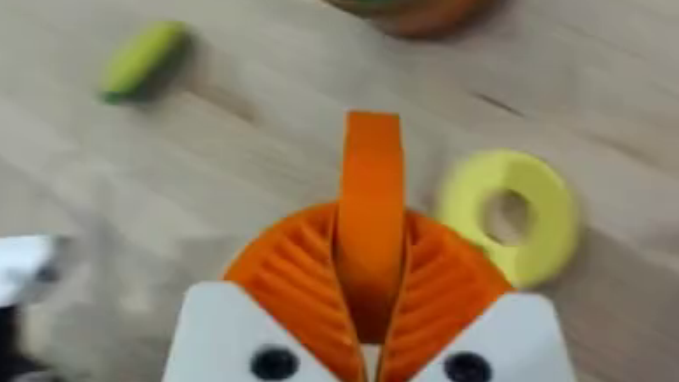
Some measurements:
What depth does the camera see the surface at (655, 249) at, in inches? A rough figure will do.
Roughly 16 in.
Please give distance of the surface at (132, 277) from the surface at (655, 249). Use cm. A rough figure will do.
My estimate is 41 cm.
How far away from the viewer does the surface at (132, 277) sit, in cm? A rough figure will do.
It's roughly 56 cm from the lens.
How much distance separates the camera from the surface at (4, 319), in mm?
It's about 380 mm away.
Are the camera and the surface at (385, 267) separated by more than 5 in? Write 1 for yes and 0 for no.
1
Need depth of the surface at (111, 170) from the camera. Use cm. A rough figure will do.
It's about 57 cm away.
